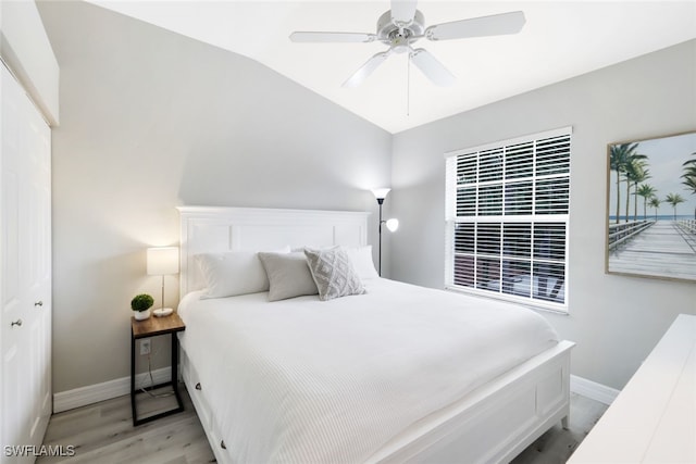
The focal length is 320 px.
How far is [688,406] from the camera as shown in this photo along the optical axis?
95 cm

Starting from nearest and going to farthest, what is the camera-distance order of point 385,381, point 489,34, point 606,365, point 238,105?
point 385,381, point 489,34, point 606,365, point 238,105

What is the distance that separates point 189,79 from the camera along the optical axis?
279 cm

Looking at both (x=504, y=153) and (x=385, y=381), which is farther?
(x=504, y=153)

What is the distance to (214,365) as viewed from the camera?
166cm

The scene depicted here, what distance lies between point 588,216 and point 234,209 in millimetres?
2965

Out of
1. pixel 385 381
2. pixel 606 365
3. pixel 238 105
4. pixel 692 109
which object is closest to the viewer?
pixel 385 381

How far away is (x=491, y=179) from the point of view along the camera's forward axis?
326 centimetres

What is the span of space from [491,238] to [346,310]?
1.95m

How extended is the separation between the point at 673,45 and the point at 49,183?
169 inches

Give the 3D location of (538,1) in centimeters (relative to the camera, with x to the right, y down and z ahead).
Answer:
(121, -146, 203)

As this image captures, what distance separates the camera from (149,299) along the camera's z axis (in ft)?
8.06

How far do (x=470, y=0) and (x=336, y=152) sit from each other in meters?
2.00

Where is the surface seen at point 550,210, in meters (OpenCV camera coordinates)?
(1.77, -0.19, 2.80)

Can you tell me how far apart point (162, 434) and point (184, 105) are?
250 cm

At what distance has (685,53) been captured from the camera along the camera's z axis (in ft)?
6.85

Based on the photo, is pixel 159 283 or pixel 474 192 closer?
pixel 159 283

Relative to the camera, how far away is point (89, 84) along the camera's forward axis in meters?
2.38

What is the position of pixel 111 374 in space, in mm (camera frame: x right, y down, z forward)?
(-1864, 1122, 2523)

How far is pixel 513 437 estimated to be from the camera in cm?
168

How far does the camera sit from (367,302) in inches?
89.9

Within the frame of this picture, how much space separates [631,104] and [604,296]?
4.66ft
